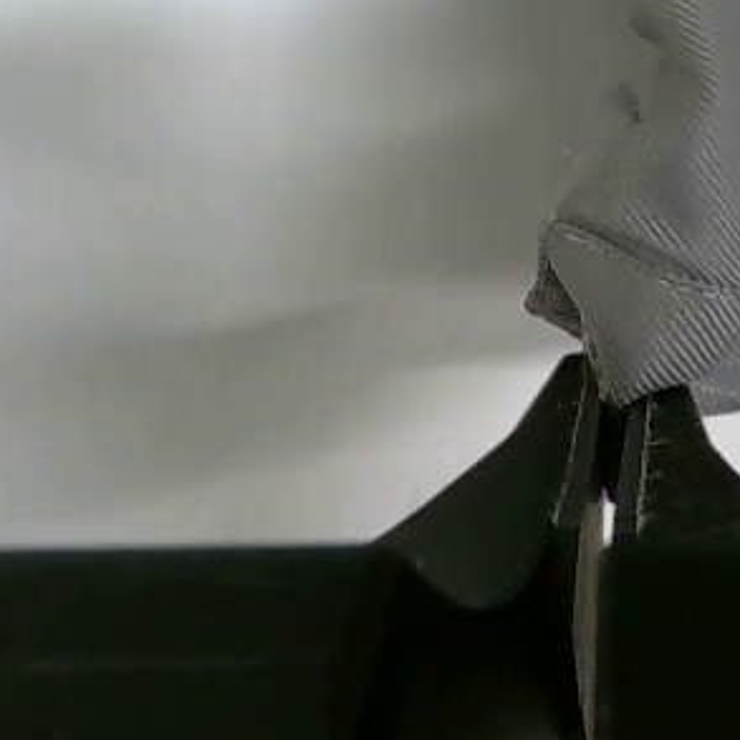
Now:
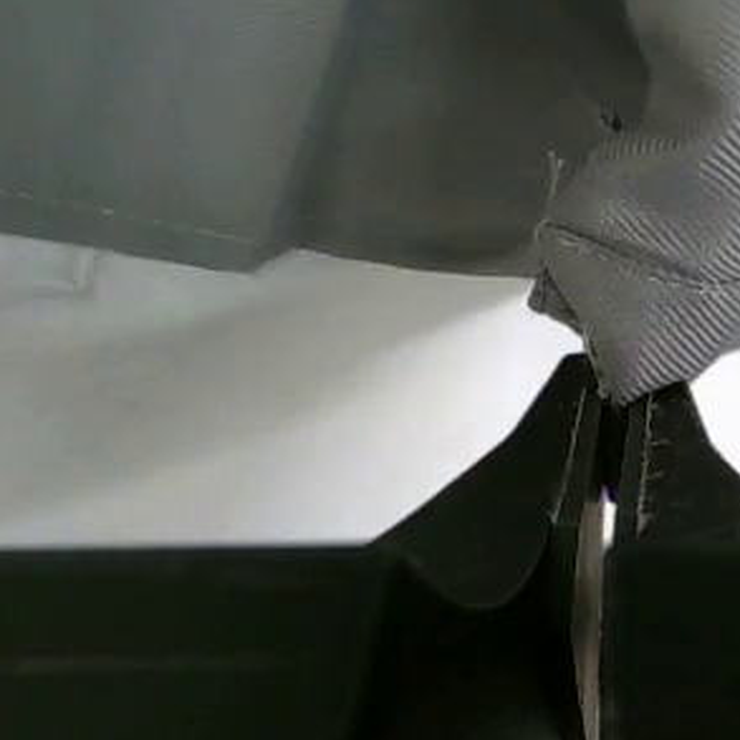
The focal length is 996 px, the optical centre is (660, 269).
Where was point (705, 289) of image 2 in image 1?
moved
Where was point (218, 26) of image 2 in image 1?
hidden
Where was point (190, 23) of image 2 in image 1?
hidden
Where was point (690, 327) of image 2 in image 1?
moved
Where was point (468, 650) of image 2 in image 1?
on the gripper
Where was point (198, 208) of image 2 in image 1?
hidden
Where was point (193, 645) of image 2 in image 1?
on the gripper
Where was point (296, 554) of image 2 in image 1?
on the gripper
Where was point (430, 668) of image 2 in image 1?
on the gripper
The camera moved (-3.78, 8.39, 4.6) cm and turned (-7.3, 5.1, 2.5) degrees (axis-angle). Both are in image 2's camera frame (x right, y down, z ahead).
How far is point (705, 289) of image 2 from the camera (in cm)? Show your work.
Match in image 1: it moved, so can't triangulate
Depth: about 13.1 cm
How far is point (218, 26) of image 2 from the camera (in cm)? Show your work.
Match in image 1: hidden, so can't triangulate
Depth: about 15.8 cm
